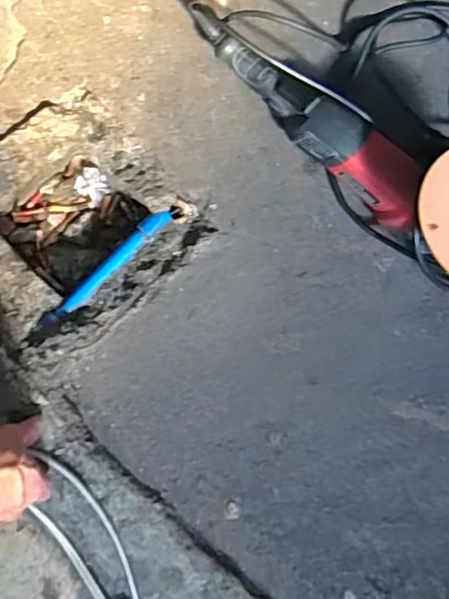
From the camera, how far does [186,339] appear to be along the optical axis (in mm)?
691

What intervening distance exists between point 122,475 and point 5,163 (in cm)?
37.2

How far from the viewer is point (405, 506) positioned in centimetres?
69.5

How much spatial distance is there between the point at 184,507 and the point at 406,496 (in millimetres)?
237

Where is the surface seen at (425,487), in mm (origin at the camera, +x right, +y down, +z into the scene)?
(212, 191, 698)

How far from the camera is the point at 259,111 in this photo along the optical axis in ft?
2.33

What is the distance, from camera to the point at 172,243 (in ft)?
2.29

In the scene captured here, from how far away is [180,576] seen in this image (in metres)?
0.65

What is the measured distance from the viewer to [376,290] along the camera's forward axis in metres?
0.71

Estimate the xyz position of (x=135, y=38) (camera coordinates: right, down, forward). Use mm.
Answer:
(-113, -332, 707)

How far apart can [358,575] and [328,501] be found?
0.07 metres

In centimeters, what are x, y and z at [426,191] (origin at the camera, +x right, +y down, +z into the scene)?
(19.1, -10.7, 57.2)

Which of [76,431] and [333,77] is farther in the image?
[333,77]

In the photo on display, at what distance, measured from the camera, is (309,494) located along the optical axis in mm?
688

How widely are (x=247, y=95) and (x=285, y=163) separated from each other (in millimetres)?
99

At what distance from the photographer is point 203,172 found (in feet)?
2.31

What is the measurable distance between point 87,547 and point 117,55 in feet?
1.82

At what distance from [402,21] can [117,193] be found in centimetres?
43.0

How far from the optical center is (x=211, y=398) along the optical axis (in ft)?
2.26
